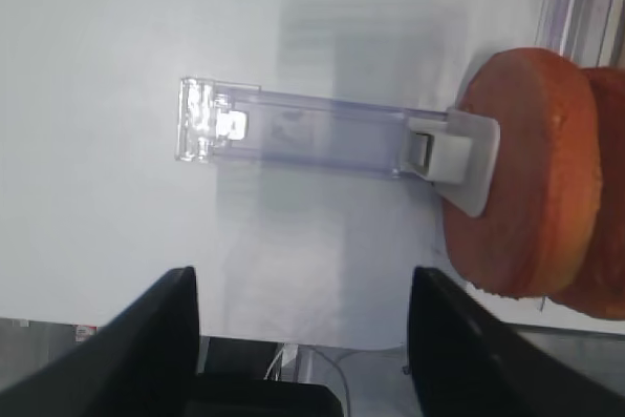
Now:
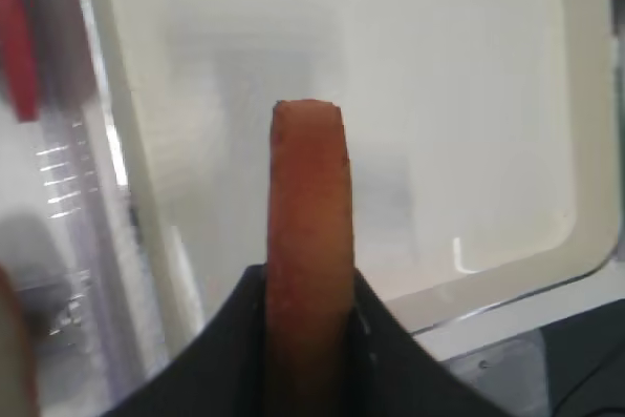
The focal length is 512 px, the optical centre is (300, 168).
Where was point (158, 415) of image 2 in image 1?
on the gripper
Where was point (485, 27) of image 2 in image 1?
out of view
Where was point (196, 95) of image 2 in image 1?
out of view
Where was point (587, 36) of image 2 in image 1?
out of view
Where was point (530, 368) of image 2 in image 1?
out of view
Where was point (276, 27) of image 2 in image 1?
out of view
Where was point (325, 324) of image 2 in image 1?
moved
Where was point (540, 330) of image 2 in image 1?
out of view
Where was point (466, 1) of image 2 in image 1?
out of view
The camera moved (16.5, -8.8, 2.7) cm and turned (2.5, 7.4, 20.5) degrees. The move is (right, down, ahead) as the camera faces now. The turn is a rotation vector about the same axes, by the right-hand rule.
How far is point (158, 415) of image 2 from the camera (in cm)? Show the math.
In image 1: it moves with the camera, so can't triangulate
Estimated depth ≈ 6.3 cm
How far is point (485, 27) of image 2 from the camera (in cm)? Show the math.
In image 1: out of view, so can't triangulate
Estimated depth ≈ 27.2 cm
